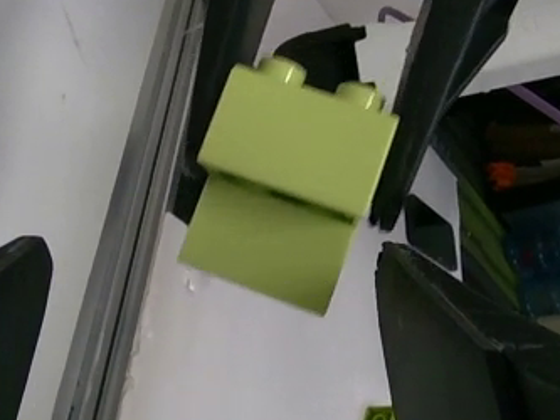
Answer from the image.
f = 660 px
range to point (86, 397) (millimetres) ... 396
Euclidean distance point (273, 267) to point (377, 220) (millimetres) ... 22
dist point (421, 93) to point (206, 153) (millimetres) ... 41
camera range to point (527, 345) (millimetres) ... 89
distance camera to point (273, 267) (millimetres) ... 128
